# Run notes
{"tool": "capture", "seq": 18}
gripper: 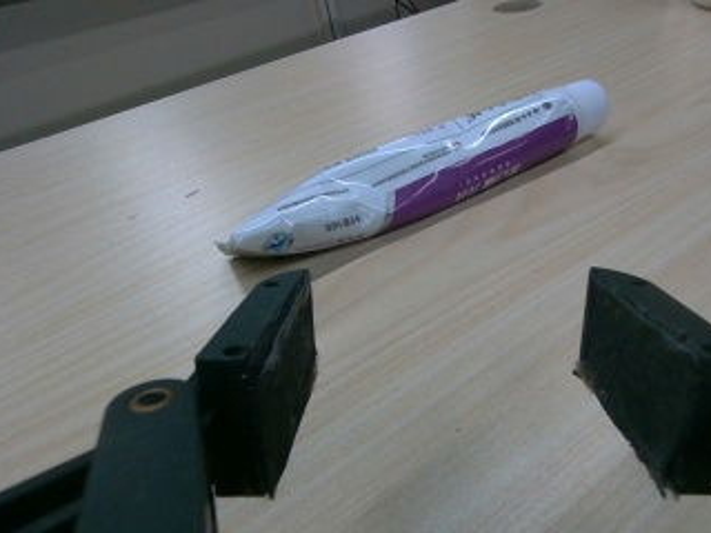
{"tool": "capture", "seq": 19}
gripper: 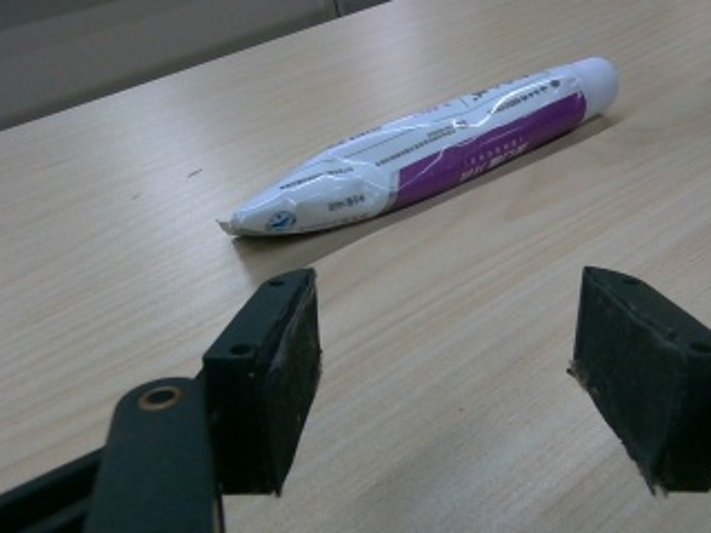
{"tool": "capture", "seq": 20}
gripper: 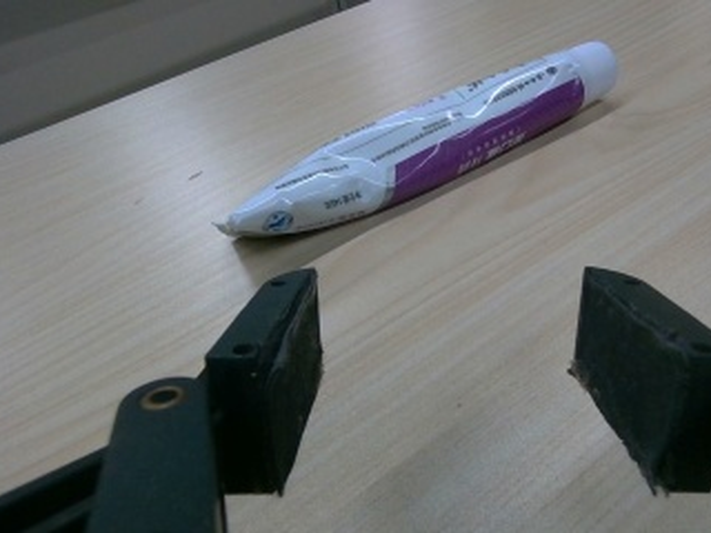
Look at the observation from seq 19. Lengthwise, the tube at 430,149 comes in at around 191 millimeters.
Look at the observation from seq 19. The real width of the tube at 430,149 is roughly 35 millimeters.
